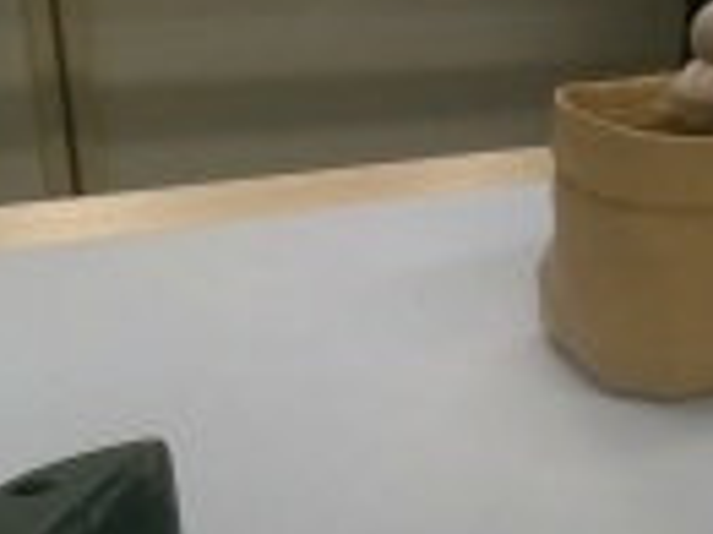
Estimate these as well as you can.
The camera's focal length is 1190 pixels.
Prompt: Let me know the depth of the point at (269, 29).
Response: 1.62 metres

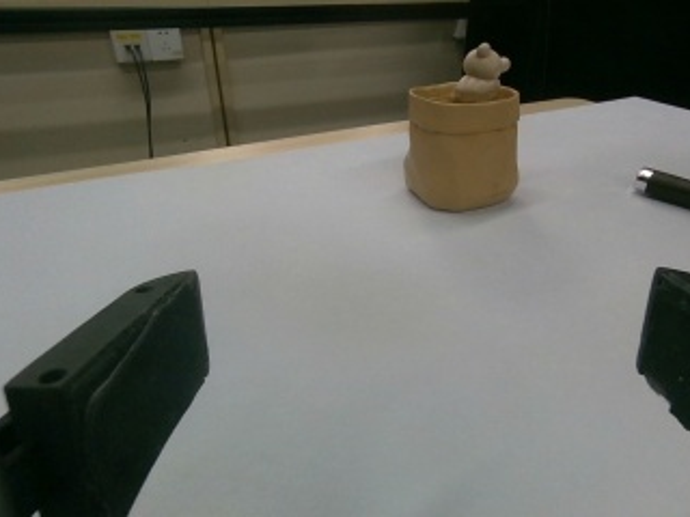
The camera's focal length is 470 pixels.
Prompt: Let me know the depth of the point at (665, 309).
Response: 0.08 metres

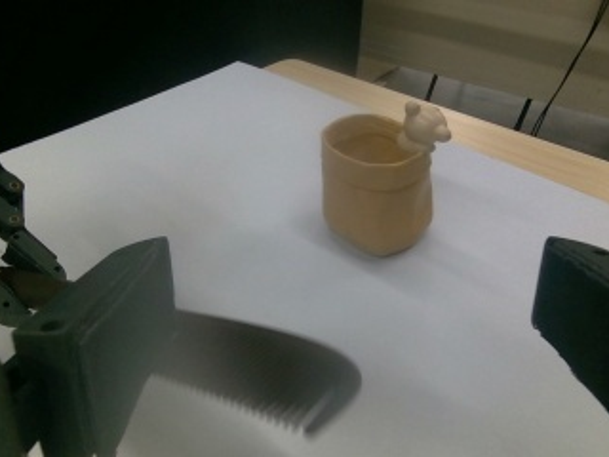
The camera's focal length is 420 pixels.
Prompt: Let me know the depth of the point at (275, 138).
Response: 0.44 metres

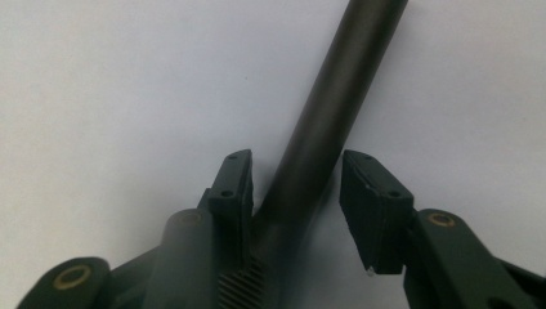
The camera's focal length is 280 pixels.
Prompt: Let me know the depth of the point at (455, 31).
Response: 0.11 metres

